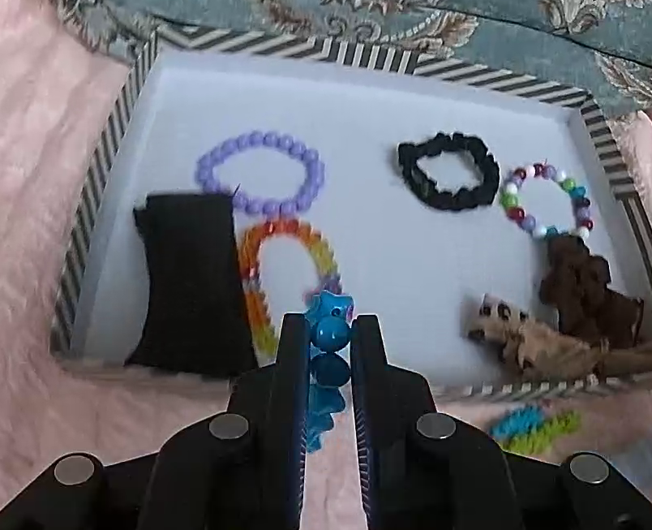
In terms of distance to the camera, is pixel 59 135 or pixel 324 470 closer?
pixel 324 470

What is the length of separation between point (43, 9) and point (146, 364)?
33.8 centimetres

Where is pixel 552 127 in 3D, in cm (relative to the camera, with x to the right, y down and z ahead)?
(18.0, -10.5, 35.7)

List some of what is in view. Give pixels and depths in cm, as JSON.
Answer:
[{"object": "tray", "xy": [374, 59], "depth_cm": 32.1}]

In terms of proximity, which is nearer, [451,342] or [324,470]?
[324,470]

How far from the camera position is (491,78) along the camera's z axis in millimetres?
332

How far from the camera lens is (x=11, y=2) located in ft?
1.07

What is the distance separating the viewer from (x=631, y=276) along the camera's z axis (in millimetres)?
286

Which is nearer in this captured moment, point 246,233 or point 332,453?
point 332,453

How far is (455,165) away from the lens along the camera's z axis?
319 millimetres

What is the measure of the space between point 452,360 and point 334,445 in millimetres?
75

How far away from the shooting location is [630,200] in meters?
0.29

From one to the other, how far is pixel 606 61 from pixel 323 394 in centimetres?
44.5

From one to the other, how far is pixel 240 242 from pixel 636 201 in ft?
0.84

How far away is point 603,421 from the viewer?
24.2 centimetres

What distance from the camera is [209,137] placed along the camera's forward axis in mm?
299

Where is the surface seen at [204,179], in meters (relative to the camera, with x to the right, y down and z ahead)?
(-0.070, -0.048, 0.278)

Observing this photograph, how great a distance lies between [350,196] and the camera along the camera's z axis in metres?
0.29
